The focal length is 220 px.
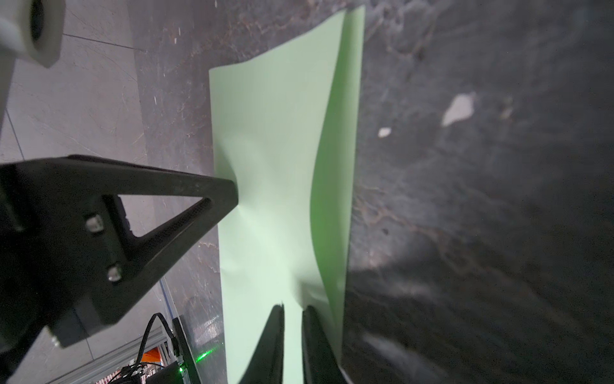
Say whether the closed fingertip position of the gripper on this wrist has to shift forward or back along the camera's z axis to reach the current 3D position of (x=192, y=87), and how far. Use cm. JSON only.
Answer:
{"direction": "forward", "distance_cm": 7.2}

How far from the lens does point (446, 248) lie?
0.051 m

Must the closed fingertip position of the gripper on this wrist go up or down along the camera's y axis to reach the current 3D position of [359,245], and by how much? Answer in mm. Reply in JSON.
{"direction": "up", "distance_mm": 34}

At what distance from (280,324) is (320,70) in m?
0.085

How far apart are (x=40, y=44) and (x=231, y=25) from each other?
79mm

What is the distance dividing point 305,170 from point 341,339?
0.063m

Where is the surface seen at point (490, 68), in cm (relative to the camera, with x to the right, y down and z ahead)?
(3.7, -2.2, 4.1)

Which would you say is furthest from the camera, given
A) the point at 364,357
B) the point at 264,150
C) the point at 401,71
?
the point at 264,150

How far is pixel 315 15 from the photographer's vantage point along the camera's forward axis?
69mm

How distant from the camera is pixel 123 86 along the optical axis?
426 mm

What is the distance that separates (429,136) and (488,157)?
1.2cm

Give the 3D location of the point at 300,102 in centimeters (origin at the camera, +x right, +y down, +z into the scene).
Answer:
(0.2, -3.1, 8.0)

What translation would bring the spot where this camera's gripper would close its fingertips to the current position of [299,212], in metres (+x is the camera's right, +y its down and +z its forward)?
(0.003, -0.043, -0.005)

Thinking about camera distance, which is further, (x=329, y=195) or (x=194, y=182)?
(x=194, y=182)

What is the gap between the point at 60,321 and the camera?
7.9 cm

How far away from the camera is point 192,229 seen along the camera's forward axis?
0.372ft

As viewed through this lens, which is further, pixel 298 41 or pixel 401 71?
pixel 298 41

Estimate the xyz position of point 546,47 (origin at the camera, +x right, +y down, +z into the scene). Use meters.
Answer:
(0.042, -0.022, 0.036)

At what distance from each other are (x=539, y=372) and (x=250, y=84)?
12.3 centimetres

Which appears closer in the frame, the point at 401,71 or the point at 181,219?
the point at 401,71

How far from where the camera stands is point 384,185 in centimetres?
6.0

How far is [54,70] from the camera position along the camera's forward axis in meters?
0.365

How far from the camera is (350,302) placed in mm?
77

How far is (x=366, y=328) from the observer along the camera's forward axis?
74 millimetres

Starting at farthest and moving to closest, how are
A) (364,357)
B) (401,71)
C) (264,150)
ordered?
(264,150), (364,357), (401,71)

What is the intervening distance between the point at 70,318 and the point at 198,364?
1.068 feet

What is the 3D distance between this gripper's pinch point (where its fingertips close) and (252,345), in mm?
81
